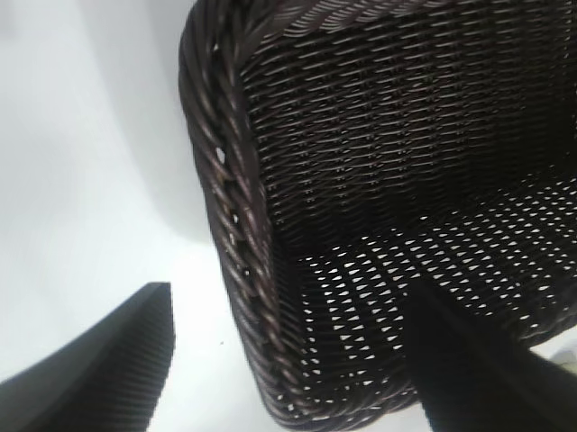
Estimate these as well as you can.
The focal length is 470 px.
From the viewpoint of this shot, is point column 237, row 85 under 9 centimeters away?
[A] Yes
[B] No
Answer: [B] No
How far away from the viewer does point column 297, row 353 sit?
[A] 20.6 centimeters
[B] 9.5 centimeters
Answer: [A] 20.6 centimeters
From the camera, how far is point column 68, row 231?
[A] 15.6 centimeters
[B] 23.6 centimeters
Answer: [B] 23.6 centimeters
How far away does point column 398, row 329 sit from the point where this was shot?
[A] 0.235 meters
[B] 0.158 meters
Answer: [A] 0.235 meters
